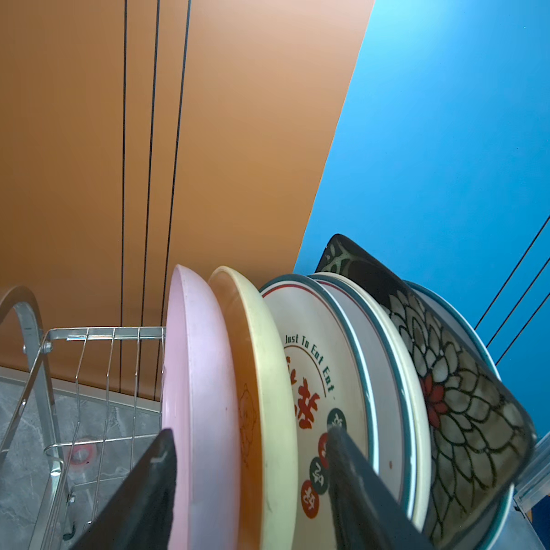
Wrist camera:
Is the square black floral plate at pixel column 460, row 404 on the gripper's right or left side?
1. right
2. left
1
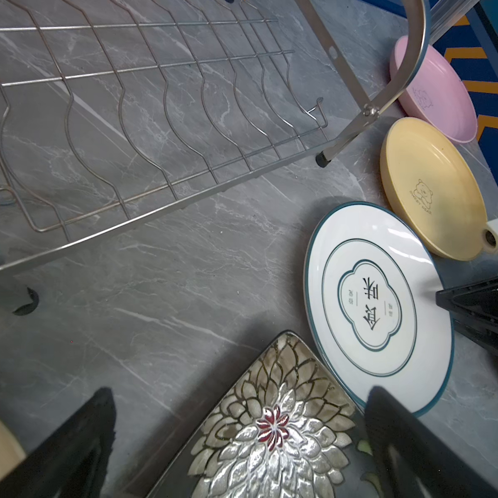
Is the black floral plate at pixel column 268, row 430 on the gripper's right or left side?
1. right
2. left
1
